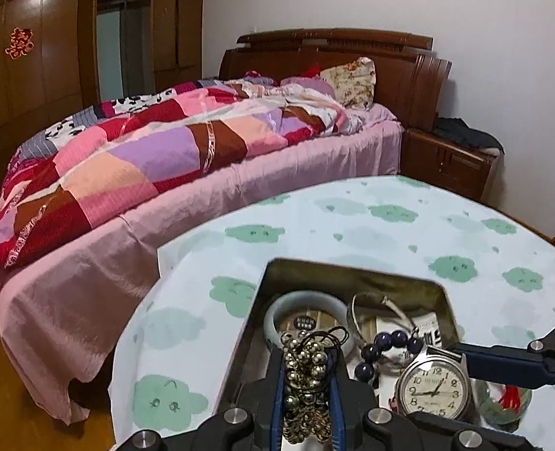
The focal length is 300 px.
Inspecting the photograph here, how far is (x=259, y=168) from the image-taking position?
0.964 metres

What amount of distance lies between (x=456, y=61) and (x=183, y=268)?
6.436 feet

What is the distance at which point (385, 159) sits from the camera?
1478mm

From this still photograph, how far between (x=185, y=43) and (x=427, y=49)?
256.4 centimetres

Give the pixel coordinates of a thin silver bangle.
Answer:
[386, 308]

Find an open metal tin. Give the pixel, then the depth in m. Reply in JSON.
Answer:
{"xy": [445, 303], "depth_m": 0.200}

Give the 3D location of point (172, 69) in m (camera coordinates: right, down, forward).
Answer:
(-1.165, -1.760, 2.856)

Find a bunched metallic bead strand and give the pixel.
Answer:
(303, 374)

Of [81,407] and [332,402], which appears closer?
[332,402]

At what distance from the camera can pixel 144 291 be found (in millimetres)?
721

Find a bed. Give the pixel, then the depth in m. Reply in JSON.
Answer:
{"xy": [184, 164], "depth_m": 0.821}

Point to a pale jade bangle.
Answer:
(274, 318)

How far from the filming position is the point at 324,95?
1430 mm

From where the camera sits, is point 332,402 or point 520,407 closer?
point 332,402

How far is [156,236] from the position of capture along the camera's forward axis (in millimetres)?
722

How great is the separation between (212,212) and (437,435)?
817 mm

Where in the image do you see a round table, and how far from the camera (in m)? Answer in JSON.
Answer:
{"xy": [398, 218], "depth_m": 0.376}

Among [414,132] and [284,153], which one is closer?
[284,153]

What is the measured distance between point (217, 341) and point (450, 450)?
0.187m

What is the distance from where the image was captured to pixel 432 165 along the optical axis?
1.469 m

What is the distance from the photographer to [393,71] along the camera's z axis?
1555 millimetres

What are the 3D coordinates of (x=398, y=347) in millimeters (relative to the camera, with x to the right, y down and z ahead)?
(86, 85, 188)

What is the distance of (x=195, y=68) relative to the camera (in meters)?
3.082
